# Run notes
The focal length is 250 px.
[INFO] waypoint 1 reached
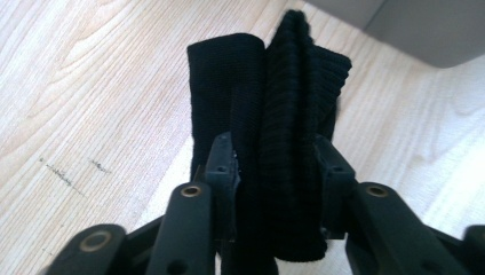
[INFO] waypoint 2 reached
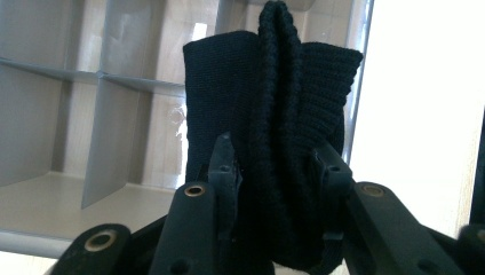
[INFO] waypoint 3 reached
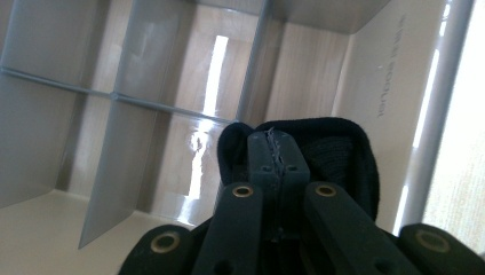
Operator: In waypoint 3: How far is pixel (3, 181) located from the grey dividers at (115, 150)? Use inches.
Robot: about 2.6 in
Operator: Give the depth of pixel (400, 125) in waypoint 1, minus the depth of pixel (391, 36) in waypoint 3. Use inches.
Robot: 1.4 in
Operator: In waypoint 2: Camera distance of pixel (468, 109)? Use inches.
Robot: about 7.0 in
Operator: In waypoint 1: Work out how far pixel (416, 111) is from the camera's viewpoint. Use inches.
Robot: about 5.7 in
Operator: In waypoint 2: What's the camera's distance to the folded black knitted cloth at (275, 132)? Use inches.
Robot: about 3.5 in
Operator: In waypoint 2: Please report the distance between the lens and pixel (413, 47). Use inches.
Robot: about 7.0 in
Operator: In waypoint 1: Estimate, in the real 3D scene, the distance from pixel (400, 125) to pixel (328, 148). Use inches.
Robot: about 3.2 in
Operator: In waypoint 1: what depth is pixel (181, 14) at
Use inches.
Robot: about 6.5 in
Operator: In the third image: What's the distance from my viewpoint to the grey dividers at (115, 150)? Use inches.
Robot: about 4.9 in
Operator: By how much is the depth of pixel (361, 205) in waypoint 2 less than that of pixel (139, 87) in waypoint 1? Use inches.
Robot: 3.9 in
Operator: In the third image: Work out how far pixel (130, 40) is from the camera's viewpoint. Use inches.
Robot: about 4.6 in
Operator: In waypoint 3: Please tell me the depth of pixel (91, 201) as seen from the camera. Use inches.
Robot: about 4.6 in
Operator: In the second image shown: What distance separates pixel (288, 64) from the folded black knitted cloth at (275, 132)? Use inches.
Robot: about 1.0 in
